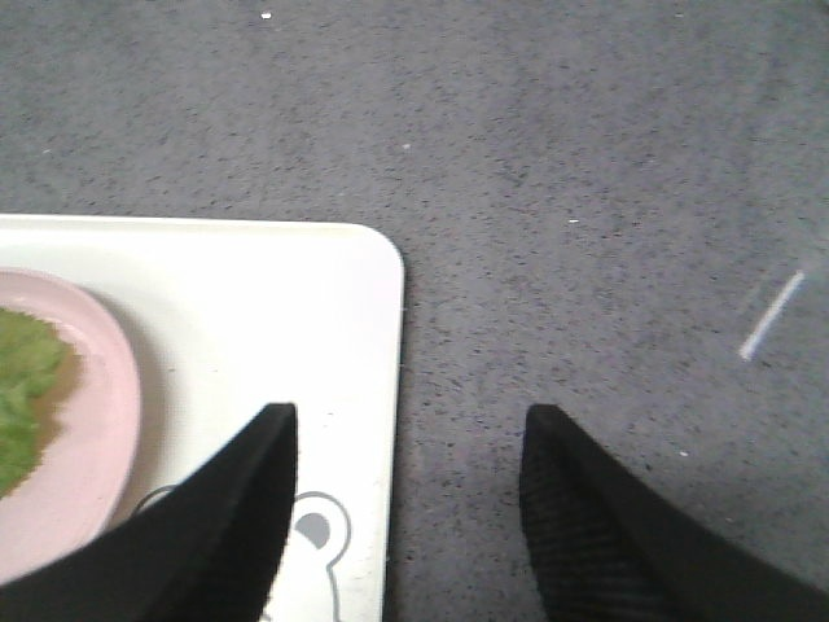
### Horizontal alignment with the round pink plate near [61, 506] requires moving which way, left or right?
Confirmed: left.

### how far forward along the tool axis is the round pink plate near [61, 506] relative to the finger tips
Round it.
Approx. 0.14 m.

